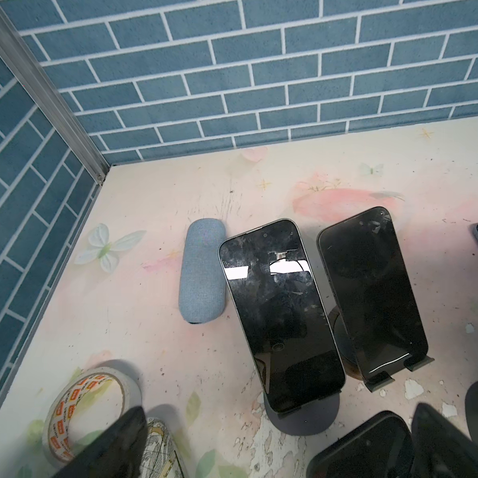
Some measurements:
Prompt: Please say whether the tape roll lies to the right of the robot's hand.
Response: no

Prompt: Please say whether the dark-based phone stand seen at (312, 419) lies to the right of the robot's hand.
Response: yes

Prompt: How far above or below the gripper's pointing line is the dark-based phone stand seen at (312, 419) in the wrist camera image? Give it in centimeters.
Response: down: 17.5

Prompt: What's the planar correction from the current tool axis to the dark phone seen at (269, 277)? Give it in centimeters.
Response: left: 0.4 / down: 2.6

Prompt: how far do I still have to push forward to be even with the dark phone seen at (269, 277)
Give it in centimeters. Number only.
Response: 13.5

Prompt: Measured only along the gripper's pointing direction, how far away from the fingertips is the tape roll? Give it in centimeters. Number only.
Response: 16.6

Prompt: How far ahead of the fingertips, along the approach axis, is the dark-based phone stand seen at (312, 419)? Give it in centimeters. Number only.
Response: 12.0

